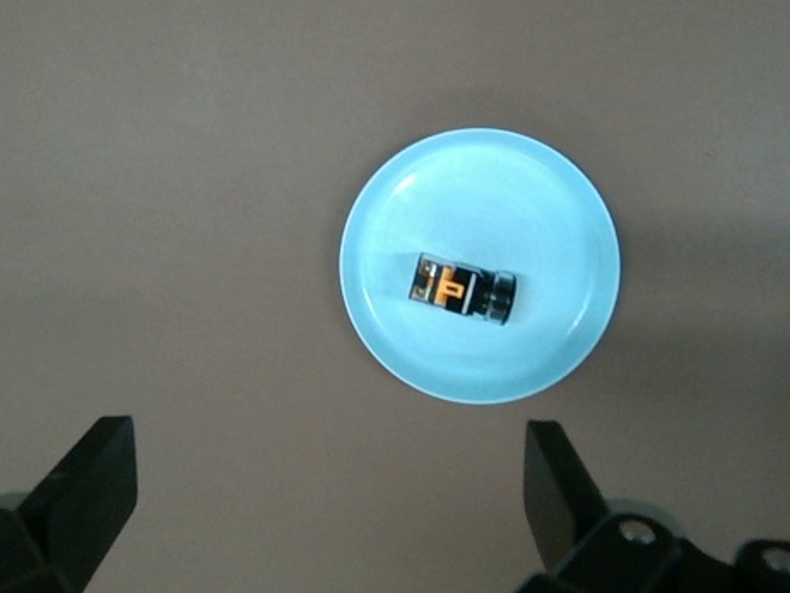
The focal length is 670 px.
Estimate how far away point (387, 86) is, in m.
0.466
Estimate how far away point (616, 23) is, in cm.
44.7
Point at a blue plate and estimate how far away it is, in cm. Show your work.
Position in the image: (489, 199)
Opposite edges: (341, 265), (619, 265)
Span in the image = 619 - 341 = 278 px
Real span ≈ 18.7 cm
Distance = focal length × real span / span in the image = 670 × 18.7 / 278 = 45.1 cm
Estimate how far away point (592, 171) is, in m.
0.453
